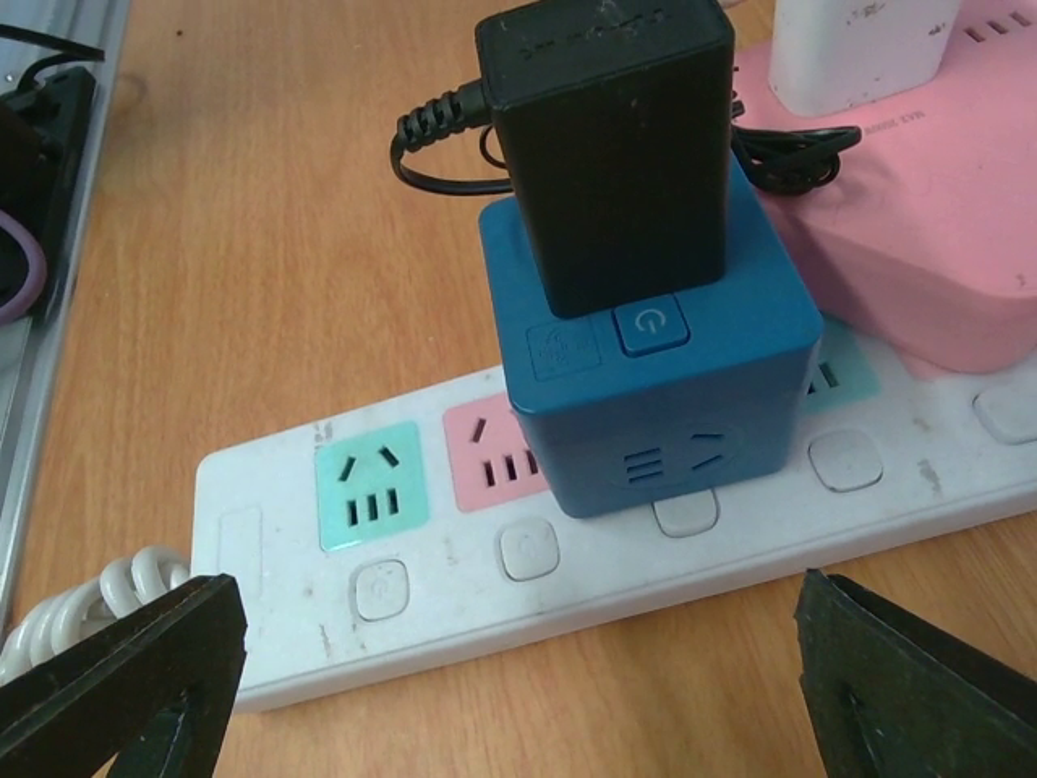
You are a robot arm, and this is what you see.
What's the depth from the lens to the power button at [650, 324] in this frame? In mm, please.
121mm
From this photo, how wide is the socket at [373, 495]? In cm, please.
3.3cm
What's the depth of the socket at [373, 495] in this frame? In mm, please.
186mm
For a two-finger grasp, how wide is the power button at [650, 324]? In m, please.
0.012m
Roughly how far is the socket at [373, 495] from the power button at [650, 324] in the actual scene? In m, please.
0.103m
